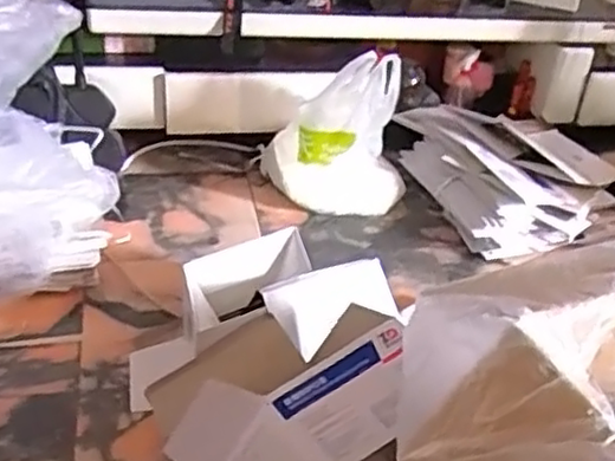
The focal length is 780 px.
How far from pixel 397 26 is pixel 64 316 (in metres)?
1.109

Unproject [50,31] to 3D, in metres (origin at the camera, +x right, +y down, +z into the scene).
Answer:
(-0.507, -0.393, 1.548)

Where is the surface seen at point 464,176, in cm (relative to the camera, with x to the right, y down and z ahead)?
(38.1, -13.1, 187.5)

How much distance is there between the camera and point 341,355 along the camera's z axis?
120.7 cm

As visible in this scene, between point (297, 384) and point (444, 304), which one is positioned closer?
point (444, 304)

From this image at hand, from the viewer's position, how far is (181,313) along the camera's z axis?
4.861 feet

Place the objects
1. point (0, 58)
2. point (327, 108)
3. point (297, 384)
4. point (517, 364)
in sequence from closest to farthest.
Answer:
point (517, 364), point (297, 384), point (0, 58), point (327, 108)

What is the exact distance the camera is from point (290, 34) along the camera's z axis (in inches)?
77.34

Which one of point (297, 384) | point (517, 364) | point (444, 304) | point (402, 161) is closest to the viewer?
point (517, 364)

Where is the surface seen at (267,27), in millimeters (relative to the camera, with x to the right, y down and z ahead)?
(-99, -508, 1948)

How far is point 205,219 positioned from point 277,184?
215mm

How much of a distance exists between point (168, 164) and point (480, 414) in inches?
55.86

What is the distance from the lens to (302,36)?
1984mm

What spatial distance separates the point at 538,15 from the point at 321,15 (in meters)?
0.635

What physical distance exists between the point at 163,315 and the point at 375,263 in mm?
415

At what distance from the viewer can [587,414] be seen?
0.648 metres

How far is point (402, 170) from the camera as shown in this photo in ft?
6.493

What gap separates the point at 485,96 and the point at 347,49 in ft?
1.597

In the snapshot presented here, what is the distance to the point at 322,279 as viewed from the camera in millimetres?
1394

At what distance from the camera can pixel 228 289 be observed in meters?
1.435

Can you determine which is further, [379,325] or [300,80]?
[300,80]

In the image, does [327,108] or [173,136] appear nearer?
[327,108]

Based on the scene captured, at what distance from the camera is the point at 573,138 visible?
2209 millimetres
